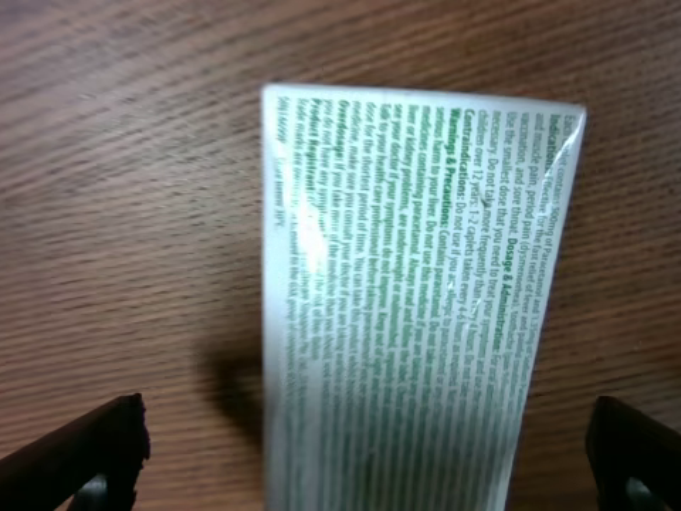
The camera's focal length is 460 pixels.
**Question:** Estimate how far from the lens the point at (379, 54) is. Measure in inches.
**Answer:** approx. 3.8 inches

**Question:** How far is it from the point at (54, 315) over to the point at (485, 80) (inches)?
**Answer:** approx. 4.7 inches

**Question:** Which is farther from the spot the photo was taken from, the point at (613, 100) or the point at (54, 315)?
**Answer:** the point at (54, 315)

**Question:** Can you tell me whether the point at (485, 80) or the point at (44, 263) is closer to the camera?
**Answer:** the point at (485, 80)

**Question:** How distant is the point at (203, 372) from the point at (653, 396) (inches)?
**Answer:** approx. 4.5 inches

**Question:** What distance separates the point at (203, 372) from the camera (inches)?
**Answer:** approx. 4.8 inches

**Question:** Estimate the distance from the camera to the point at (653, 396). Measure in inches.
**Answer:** approx. 4.3 inches

